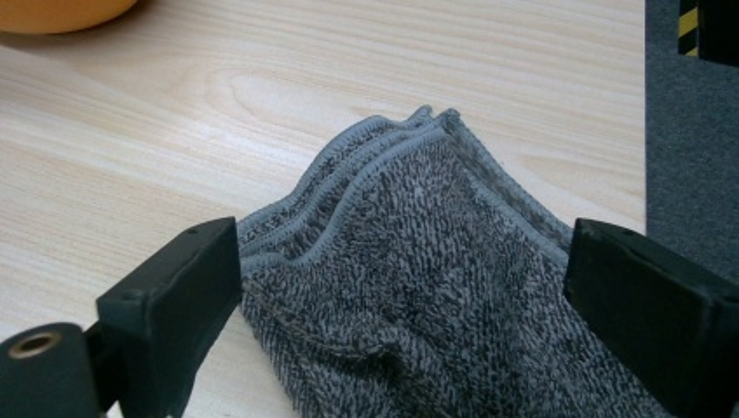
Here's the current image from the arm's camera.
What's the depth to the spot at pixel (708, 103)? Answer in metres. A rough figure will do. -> That's 1.04 m.
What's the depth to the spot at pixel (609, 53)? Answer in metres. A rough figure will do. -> That's 0.21 m.
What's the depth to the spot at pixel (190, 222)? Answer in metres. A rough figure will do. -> That's 0.17 m.
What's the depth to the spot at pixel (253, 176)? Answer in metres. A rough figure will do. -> That's 0.18 m.
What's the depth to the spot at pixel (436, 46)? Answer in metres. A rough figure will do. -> That's 0.21 m.
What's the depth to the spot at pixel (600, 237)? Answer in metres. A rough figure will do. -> That's 0.08 m.
